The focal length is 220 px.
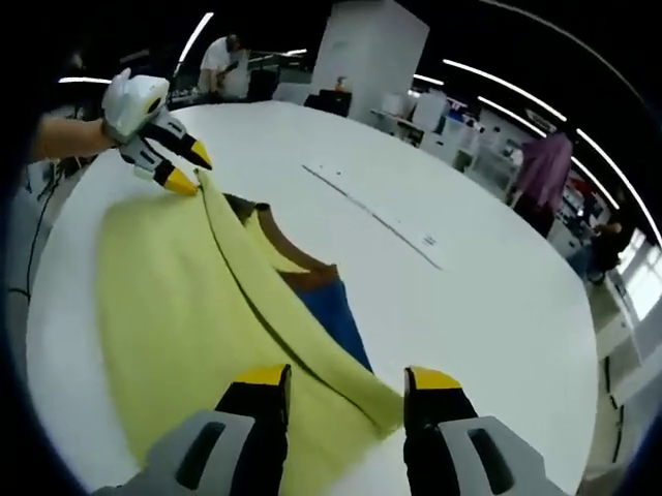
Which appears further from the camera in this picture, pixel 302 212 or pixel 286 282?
pixel 302 212

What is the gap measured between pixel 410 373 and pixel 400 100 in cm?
261.3

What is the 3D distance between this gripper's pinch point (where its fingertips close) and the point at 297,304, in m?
0.059

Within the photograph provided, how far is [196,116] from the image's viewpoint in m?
0.668

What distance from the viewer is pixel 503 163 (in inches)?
54.96

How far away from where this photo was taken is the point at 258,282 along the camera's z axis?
16.3cm

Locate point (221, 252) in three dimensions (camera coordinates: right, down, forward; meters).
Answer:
(-0.112, -0.013, 0.181)

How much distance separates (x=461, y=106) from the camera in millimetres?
3361

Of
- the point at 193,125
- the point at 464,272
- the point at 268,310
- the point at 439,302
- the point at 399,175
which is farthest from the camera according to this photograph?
the point at 193,125

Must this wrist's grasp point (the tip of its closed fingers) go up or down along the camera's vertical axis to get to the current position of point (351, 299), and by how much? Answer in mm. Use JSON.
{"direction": "up", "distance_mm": 28}

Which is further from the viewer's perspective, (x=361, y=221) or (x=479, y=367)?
(x=361, y=221)

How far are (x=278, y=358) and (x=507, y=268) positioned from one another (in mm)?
359

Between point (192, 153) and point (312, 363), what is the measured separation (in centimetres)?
29.0

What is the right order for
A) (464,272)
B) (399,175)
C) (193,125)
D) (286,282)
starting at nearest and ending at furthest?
(286,282) → (464,272) → (399,175) → (193,125)

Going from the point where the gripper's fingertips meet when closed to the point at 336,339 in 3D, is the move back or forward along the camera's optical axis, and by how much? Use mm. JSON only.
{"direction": "forward", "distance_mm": 25}

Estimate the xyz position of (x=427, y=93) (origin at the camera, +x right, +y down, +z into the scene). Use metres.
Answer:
(0.863, -1.771, 1.602)

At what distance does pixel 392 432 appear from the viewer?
0.113m

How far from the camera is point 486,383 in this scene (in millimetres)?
148

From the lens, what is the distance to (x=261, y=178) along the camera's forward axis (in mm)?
302

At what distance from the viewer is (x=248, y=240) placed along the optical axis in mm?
188

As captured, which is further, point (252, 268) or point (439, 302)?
point (439, 302)

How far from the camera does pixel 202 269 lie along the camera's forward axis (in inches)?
6.28

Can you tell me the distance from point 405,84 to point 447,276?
3.398 m

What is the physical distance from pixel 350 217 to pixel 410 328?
157mm

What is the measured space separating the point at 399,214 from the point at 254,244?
0.211 m

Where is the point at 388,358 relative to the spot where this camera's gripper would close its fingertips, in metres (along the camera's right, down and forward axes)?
(0.023, 0.014, 0.027)

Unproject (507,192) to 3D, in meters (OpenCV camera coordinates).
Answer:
(1.461, -0.659, 1.475)
